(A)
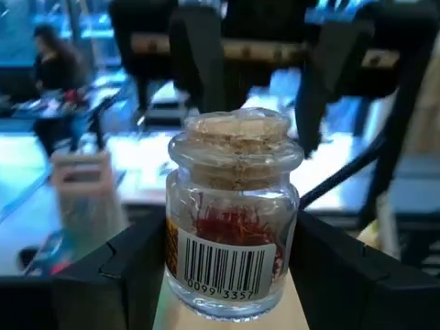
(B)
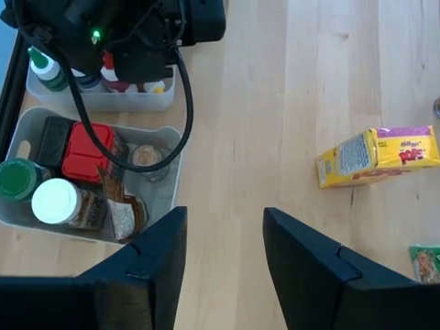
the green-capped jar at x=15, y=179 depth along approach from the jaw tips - 6.9 in
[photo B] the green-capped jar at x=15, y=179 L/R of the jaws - left
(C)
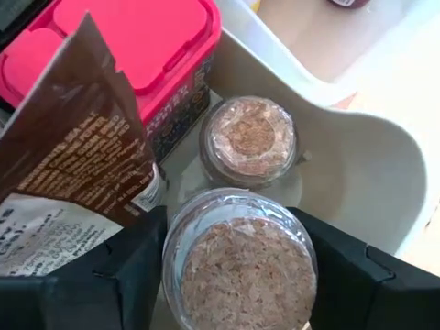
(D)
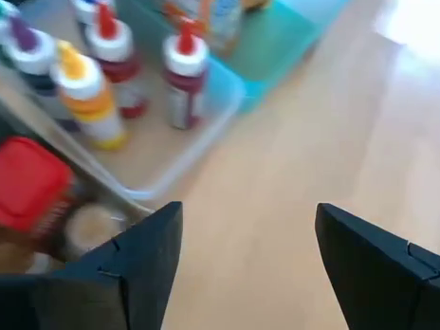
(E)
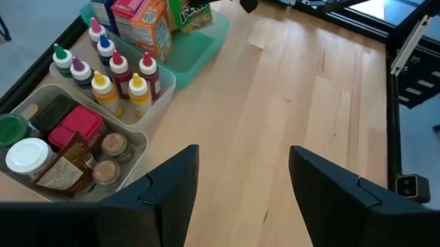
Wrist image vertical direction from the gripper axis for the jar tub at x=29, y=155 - down
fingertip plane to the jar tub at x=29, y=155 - 6.6 in
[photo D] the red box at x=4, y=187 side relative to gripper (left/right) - left
